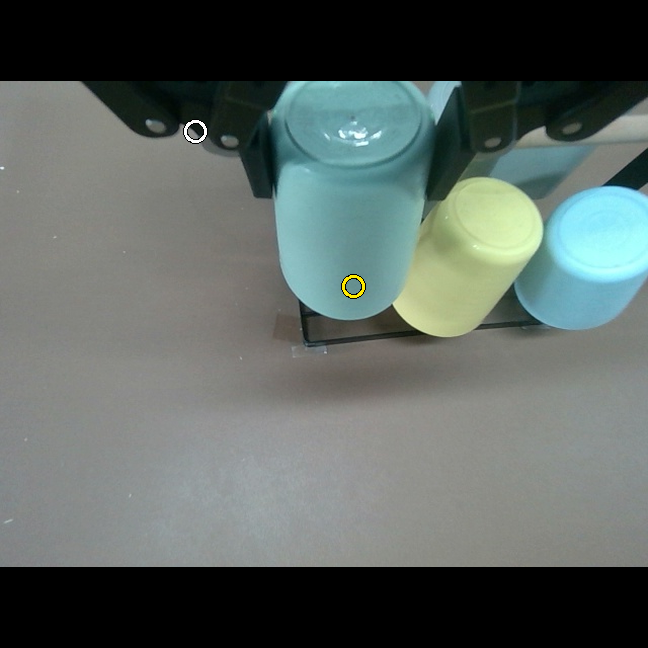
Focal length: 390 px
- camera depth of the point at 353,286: 18.1 cm.
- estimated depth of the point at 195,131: 11.5 cm.
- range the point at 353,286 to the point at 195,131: 9.3 cm.
